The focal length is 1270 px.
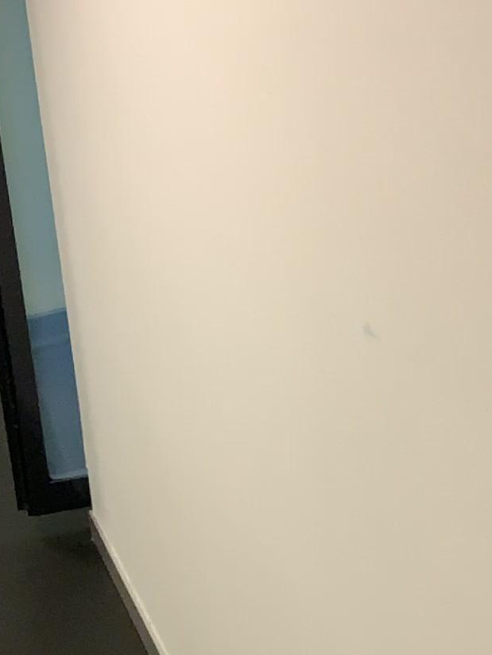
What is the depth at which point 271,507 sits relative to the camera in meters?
1.67

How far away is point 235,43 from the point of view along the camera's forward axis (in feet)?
5.04

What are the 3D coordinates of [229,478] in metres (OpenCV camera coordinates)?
(-0.02, 0.22, 1.86)

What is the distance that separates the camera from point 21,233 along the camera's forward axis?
322cm

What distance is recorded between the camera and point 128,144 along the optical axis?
2.21m

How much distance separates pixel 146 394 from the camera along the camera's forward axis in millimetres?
2344

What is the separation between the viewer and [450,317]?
1077 millimetres

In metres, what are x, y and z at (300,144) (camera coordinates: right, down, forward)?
(0.06, -0.19, 1.38)

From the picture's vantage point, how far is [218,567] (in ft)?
6.55

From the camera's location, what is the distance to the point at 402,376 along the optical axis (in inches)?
47.0

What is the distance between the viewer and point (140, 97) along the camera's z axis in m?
2.06
